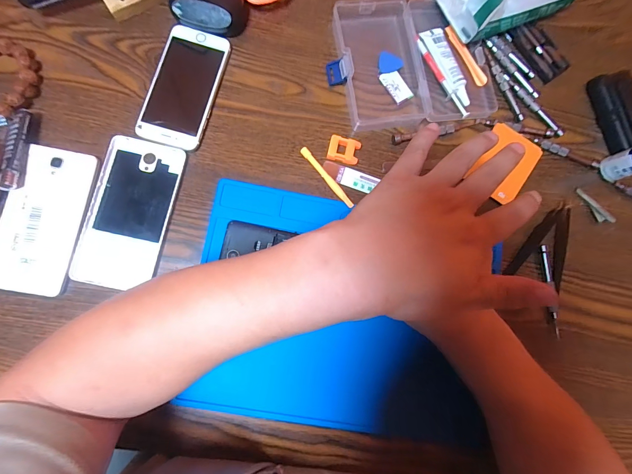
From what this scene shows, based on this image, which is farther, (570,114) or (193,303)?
(570,114)

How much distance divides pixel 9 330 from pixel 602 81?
0.715 metres

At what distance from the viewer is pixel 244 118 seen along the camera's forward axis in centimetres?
35.2

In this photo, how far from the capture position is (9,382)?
0.663 feet

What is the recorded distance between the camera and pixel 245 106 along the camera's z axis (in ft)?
1.162

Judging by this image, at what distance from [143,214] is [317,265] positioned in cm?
23.0

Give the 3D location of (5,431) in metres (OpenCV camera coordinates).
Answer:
(-0.176, 0.110, 0.181)

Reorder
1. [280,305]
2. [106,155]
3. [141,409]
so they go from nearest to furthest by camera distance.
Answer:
[280,305] < [141,409] < [106,155]

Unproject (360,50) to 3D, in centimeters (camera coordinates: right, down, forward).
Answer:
(5.3, -22.3, 38.0)

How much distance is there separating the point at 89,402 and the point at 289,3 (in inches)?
17.25

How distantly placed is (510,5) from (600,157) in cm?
21.3

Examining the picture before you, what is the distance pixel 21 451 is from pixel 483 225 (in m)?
0.312

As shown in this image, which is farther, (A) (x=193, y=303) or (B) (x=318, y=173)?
(B) (x=318, y=173)

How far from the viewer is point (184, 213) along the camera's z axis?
0.333 meters

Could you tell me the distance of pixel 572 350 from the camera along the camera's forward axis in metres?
0.366

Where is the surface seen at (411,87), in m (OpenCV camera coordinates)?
(0.114, -0.178, 0.380)

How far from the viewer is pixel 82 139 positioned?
0.334m

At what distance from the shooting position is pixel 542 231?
0.368m

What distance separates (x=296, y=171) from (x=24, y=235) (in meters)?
0.274

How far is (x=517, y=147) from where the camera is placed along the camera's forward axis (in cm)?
26.1

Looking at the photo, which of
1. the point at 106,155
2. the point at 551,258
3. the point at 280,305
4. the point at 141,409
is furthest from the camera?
the point at 551,258

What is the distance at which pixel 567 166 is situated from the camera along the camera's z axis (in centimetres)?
38.4

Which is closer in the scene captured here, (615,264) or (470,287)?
(470,287)
